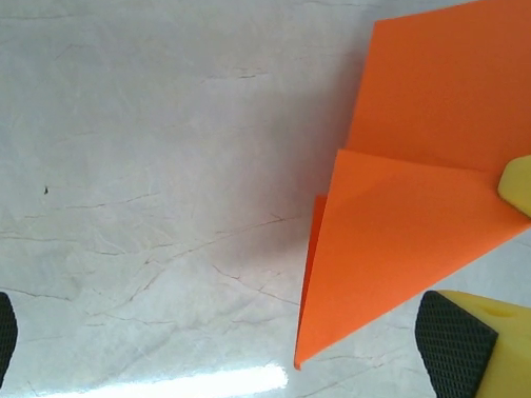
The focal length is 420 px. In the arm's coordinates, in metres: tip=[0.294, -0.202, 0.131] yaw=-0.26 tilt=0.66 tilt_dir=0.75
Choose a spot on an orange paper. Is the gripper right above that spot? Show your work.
Orange paper: at (456, 96)
Going straight down, the gripper lands at: (122, 252)
Gap right in the picture ≈ 0.136 m
Gap up in the picture ≈ 0.071 m
Picture right, in the arm's axes = (cos(yaw), sin(yaw)) = (cos(-0.26), sin(-0.26)) = (0.966, -0.257)
Picture up, in the arm's axes = (-sin(yaw), cos(yaw)) = (0.257, 0.966)
Move = gap right · picture right + gap up · picture up = 0.136 · (0.966, -0.257) + 0.071 · (0.257, 0.966) = (0.150, 0.034) m
New position = tip + move = (0.294, -0.202) + (0.150, 0.034) = (0.444, -0.168) m
Distance to move = √(0.150² + 0.034²) = 0.154 m
Lined up (within 0.02 m)? 0.154 ≥ 0.02, so no
